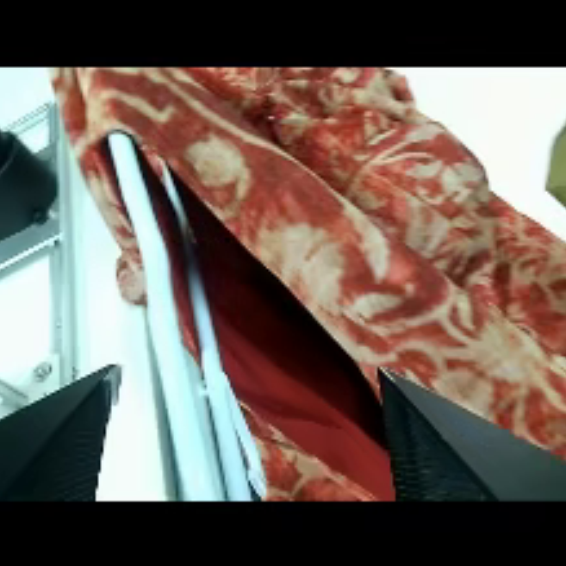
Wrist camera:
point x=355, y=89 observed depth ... 54.0 cm.
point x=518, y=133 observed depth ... 50.1 cm.
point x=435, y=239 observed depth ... 43.4 cm.
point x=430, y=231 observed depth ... 43.6 cm.
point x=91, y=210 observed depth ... 67.9 cm.
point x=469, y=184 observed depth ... 46.2 cm.
